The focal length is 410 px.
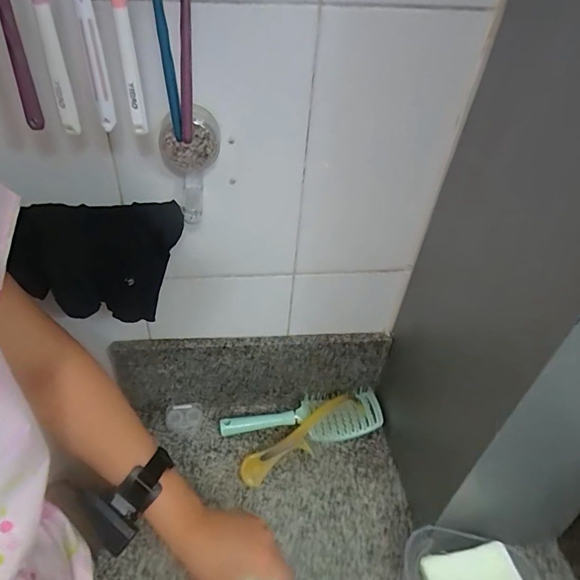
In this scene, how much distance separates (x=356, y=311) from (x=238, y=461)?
27.9 centimetres

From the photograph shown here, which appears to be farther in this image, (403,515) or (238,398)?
(238,398)

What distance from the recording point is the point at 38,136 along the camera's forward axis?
1.240 ft

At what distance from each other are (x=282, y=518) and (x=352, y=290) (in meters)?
0.319

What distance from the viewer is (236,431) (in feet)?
2.076

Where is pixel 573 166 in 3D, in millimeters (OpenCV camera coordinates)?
(296, -130, 446)

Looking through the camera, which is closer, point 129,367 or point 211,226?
point 211,226

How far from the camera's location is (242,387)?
64.8 centimetres

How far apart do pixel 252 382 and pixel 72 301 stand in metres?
0.312

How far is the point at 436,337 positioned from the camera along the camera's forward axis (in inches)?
23.74

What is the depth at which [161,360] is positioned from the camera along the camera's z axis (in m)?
0.583

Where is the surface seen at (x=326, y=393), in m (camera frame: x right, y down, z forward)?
(0.056, 0.168, 0.682)

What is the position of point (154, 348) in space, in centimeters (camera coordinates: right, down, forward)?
(-19.2, 8.1, 56.9)

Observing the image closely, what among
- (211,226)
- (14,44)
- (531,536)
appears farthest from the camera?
(531,536)

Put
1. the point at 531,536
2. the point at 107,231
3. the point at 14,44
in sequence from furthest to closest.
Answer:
the point at 531,536, the point at 107,231, the point at 14,44

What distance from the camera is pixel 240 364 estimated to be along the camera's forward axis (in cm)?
61.2

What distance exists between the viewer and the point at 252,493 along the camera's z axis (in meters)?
0.579

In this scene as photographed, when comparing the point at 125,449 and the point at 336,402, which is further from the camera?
the point at 336,402

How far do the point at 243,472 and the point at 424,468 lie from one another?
10.76 inches

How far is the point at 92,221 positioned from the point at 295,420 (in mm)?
419

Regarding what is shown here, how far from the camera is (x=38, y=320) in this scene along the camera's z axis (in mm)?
361

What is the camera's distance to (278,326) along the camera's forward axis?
2.018 feet

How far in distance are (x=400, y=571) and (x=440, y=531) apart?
0.072 meters
